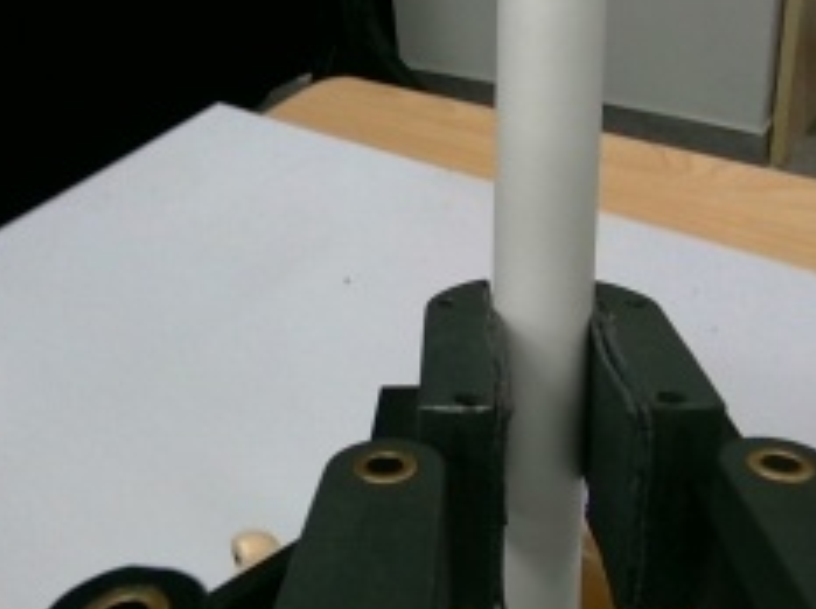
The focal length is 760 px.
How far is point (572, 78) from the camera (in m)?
0.09
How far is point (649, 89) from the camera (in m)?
1.52
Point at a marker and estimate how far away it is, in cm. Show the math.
Position in the image: (548, 229)
Endpoints: (491, 296), (589, 298)
Size in the image = √((589 - 491)² + (298 - 296)²) = 98 px
Real size ≈ 1.2 cm
Depth = focal length × real size / size in the image = 760 × 1.2 / 98 = 9.3 cm
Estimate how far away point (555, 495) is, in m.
0.10
